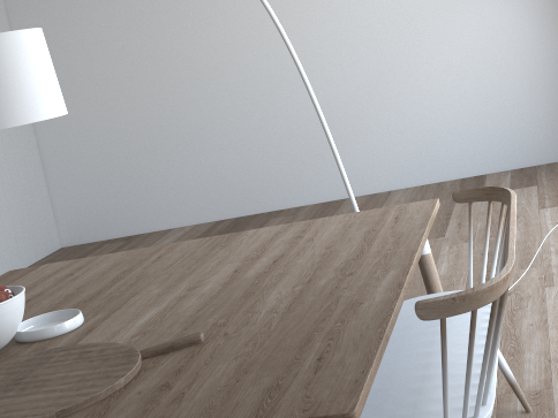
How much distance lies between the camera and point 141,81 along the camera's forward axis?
29.9 ft

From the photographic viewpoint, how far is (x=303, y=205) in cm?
902

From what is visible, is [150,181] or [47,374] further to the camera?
[150,181]

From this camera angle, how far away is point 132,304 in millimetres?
3277

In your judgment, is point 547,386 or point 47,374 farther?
point 547,386

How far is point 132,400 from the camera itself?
2340 mm

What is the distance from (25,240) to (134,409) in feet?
23.1

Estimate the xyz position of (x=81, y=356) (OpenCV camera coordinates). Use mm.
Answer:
(-521, 387, 2725)

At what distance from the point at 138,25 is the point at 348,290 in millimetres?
6594

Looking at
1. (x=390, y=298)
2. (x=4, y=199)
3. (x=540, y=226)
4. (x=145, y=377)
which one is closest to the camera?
(x=145, y=377)

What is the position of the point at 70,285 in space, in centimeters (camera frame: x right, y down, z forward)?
(-77, 28, 381)

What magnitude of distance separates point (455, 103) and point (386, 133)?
64 centimetres

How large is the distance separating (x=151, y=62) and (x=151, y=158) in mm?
875

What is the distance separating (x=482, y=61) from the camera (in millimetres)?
8403

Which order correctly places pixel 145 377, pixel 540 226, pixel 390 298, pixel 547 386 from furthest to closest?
1. pixel 540 226
2. pixel 547 386
3. pixel 390 298
4. pixel 145 377

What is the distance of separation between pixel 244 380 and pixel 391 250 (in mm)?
1056

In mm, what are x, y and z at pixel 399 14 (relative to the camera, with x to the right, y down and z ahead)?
(1010, -1637, 8480)

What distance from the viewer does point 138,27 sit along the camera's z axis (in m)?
9.02

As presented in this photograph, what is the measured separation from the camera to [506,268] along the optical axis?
2522 millimetres

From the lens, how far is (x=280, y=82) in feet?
29.0

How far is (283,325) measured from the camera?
2.67 metres

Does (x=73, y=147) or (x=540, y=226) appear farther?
(x=73, y=147)

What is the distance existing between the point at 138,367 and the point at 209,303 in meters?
0.55
